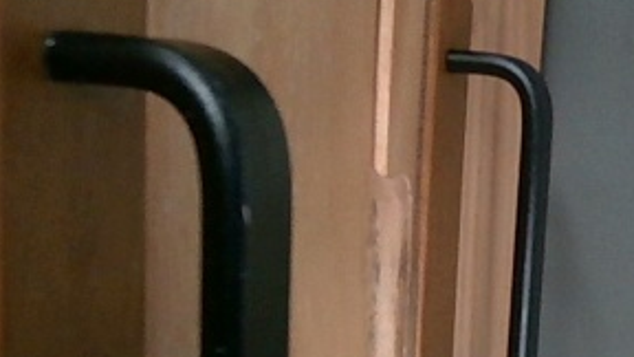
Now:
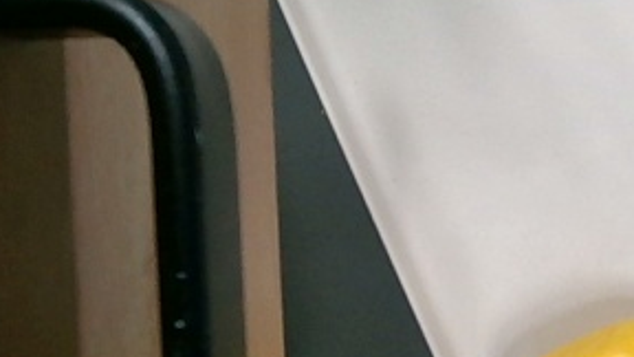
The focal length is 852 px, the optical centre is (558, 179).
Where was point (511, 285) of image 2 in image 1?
out of view
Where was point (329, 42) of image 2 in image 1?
out of view
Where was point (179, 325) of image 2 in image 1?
on the gripper
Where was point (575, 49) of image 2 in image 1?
out of view
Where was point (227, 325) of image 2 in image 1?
on the gripper
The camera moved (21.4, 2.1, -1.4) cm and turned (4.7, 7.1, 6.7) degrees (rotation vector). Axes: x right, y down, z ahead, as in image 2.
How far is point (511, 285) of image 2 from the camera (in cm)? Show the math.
Match in image 1: out of view, so can't triangulate
Depth by eye ≈ 37.1 cm
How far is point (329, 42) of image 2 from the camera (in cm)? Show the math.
Match in image 1: out of view, so can't triangulate
Depth by eye ≈ 37.5 cm
